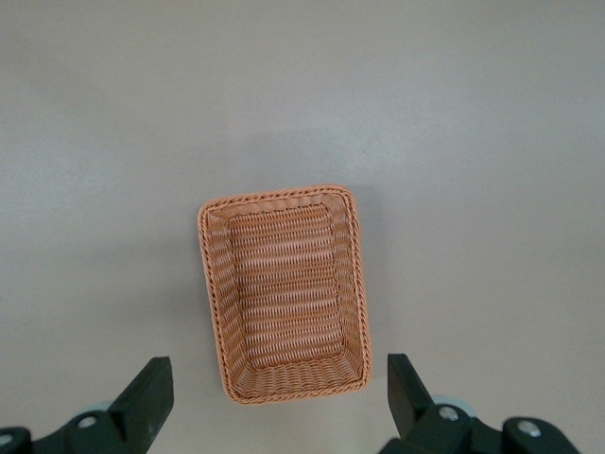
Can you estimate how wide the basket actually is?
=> Around 24.2 centimeters
